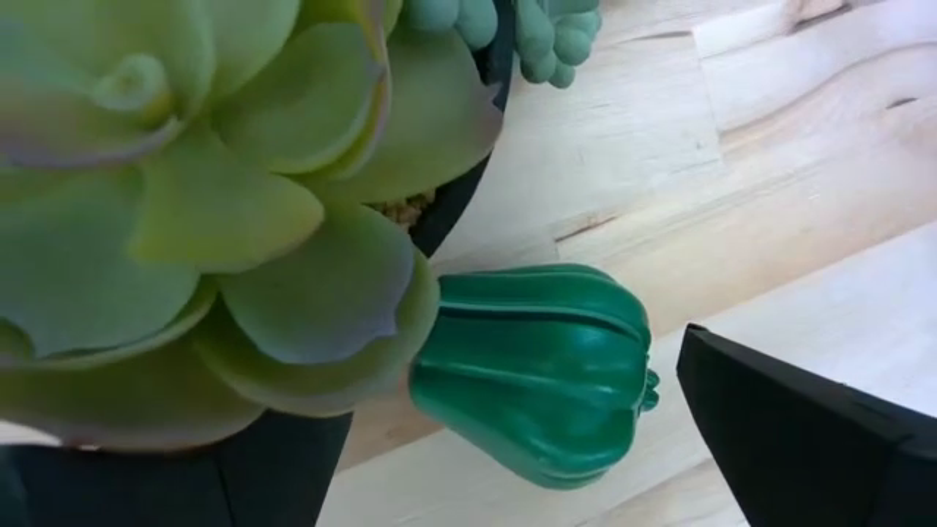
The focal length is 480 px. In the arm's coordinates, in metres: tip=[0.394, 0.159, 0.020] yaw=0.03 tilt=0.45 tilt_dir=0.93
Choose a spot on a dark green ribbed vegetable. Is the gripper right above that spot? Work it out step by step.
Dark green ribbed vegetable: at (535, 372)
Where the gripper would land: (516, 351)
Error right in the image ≈ -0.001 m
Error up in the image ≈ -0.002 m
Image right, in the arm's axes = (cos(yaw), sin(yaw)) = (cos(0.03), sin(0.03)) = (1.000, 0.030)
Image up, in the arm's axes = (-sin(yaw), cos(yaw)) = (-0.030, 1.000)
Move = error right * image right + error up * image up = -0.001 * (1.000, 0.030) + (-0.002) * (-0.030, 1.000) = (-0.001, -0.002) m
Target = tip + move = (0.394, 0.159) + (-0.001, -0.002) = (0.393, 0.157) m
Distance to move = sqrt((-0.001)^2 + (-0.002)^2) = 0.002 m
Lined up (within 0.02 m)? 0.002 < 0.02, so yes
